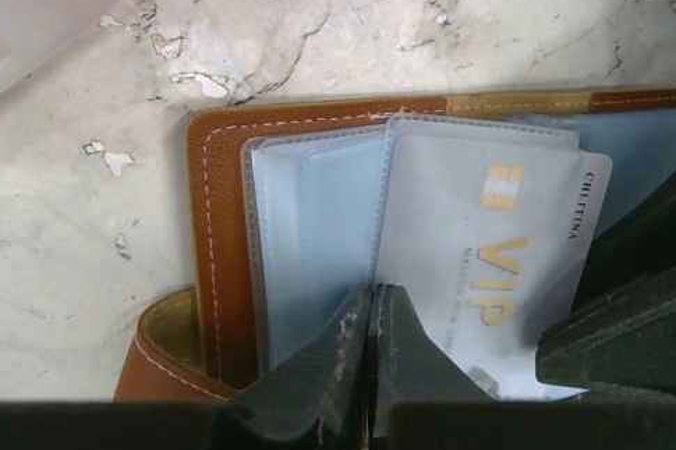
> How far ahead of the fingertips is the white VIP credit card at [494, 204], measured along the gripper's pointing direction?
About 0.6 inches
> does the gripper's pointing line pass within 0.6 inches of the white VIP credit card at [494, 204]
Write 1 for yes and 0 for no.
0
